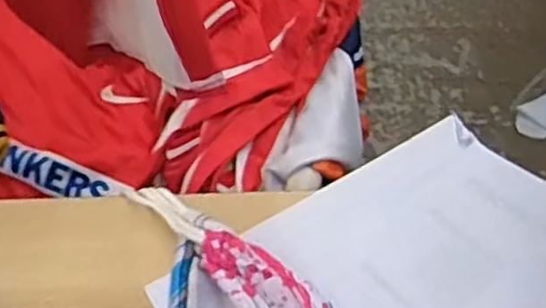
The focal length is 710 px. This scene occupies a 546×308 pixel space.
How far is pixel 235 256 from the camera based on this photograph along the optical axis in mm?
488

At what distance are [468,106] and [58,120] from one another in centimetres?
104.5

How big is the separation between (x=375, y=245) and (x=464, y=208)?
0.236ft

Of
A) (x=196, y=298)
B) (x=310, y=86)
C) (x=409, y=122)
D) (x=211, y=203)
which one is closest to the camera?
(x=196, y=298)

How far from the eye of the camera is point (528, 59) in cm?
164.0

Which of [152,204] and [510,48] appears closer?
[152,204]

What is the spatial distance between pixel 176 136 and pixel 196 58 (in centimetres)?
14.6

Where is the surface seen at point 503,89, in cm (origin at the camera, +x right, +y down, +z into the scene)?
(50.5, -13.9, 156.4)

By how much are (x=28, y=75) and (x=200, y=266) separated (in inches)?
14.54

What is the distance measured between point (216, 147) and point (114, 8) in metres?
0.181

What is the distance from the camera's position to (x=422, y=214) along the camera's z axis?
52.1 centimetres

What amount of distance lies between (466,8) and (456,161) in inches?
50.53

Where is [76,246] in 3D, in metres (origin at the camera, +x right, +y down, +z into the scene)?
(-0.143, 0.067, 0.510)

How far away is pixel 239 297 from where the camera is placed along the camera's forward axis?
46.1cm

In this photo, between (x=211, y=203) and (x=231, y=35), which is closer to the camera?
(x=211, y=203)

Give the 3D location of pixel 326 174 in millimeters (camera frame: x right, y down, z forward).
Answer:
(47, 18, 618)

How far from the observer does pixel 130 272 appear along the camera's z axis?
0.498 metres

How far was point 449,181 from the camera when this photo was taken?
0.532 metres

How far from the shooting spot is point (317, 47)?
2.256 feet

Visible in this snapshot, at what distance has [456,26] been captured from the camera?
1.708m

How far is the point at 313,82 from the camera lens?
681 millimetres

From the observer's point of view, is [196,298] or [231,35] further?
[231,35]

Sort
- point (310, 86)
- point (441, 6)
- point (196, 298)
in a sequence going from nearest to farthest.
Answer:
point (196, 298), point (310, 86), point (441, 6)
